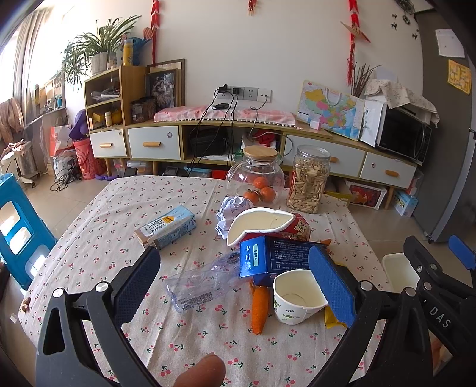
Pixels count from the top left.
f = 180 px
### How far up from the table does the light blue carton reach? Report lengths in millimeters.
It's 37 mm tall.

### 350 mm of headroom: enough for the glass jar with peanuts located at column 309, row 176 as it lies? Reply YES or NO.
YES.

